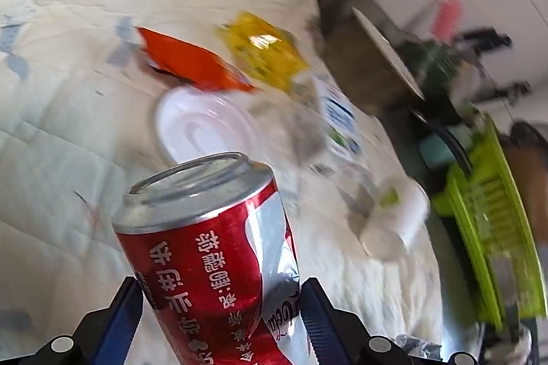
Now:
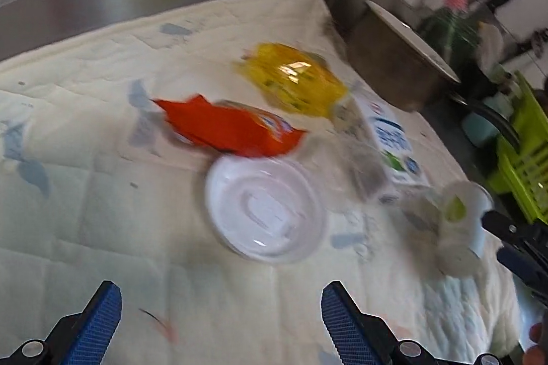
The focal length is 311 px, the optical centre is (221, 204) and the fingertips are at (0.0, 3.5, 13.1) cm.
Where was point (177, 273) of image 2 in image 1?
[116, 171]
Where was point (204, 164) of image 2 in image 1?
[162, 92]
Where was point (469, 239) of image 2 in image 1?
[398, 225]
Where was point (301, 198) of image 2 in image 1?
[242, 143]
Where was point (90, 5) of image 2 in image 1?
out of view
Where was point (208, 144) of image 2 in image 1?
[172, 72]
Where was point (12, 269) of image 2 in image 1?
out of view
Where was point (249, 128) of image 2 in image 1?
[210, 65]
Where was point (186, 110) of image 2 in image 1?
[164, 41]
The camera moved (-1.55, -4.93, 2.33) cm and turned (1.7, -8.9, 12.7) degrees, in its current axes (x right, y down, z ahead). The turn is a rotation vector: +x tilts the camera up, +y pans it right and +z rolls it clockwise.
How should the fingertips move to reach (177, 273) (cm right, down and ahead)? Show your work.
Match in image 1: (116, 171)
Lens distortion: small
Corrected for the turn = (116, 171) rotated by (-1.7, 8.9, -12.7) degrees = (164, 199)
Parallax in y = 199 − 273 = -74 px
Pixels from centre = 199 − 204 = -5 px
Depth = (focal length × move down − pixels from centre × move ahead) ÷ parallax = (311 × (-4.93) − (-5) × 2.33) ÷ (-74) = (-1533.23 − (-11.65)) ÷ (-74) = -1521.58 ÷ (-74) = 20.6 cm
Right of the camera ≈ -3.0 cm
Down from the camera ≈ 4.7 cm
Offset = (right, down, depth) − fingertips = (-3.0, 4.7, 20.6) − (0.0, 3.5, 13.1) = (-3.0, 1.2, 7.5) cm
If I closed now, would that point be between the fingertips? no
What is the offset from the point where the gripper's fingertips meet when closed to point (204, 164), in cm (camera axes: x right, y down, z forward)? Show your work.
Match in image 1: (162, 92)
Lens distortion: too large to triangulate
Depth ≈ 24.8 cm
Right of the camera = (x − centre x) × depth ÷ focal length = (204 − 221) × 24.8 ÷ 311 = -1.4 cm
Down from the camera = (y − centre y) × depth ÷ focal length = (164 − 204) × 24.8 ÷ 311 = -3.2 cm
Offset = (right, down, depth) − fingertips = (-1.4, -3.2, 24.8) − (0.0, 3.5, 13.1) = (-1.4, -6.7, 11.7) cm
If I closed now, would that point be between the fingertips? no
